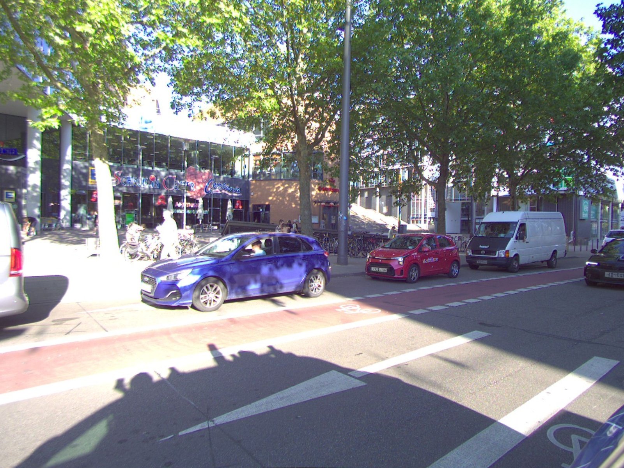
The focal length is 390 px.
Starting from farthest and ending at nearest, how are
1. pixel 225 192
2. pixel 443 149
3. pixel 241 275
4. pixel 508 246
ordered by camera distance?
pixel 225 192 → pixel 443 149 → pixel 508 246 → pixel 241 275

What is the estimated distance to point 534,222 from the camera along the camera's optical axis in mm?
16618

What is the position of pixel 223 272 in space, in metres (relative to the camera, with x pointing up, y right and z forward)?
(-0.69, -1.68, 7.32)

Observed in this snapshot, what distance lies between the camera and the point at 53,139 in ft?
124

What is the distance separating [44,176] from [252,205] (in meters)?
20.8

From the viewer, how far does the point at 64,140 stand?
3361 centimetres

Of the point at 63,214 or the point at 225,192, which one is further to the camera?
the point at 225,192

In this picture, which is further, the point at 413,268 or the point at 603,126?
the point at 603,126

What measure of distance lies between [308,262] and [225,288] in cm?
215

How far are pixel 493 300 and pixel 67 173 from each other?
36.5 m

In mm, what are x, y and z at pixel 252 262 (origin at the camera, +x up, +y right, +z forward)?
(-554, -1200, 7791)

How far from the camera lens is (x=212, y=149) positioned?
159 ft

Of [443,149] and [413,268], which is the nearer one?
[413,268]

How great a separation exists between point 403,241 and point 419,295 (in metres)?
4.63

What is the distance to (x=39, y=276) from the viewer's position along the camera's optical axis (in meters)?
9.88

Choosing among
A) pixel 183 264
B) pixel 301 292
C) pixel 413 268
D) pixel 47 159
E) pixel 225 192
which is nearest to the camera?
pixel 183 264

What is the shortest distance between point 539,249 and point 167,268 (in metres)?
15.7

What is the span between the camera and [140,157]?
3768 cm

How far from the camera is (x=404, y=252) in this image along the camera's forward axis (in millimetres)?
11559

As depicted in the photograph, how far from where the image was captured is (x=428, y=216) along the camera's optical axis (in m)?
71.5

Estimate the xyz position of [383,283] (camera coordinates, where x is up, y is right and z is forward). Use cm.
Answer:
(-136, 204, 1103)

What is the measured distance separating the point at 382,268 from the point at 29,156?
26.9 meters

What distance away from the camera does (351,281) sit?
11.3m
